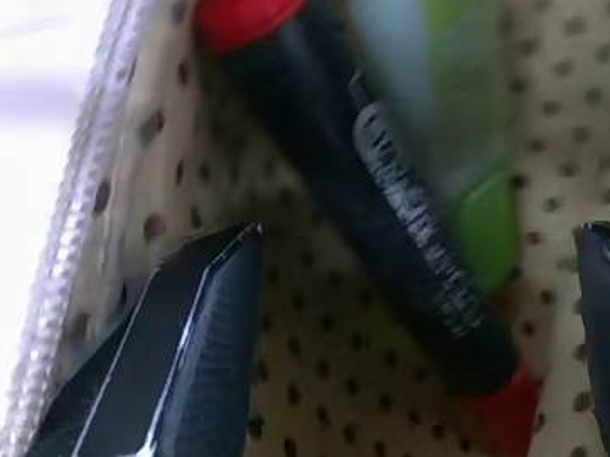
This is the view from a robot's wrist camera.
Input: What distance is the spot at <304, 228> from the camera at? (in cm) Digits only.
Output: 11.6
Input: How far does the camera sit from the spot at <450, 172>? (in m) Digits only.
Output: 0.109
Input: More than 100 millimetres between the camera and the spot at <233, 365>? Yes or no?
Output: No
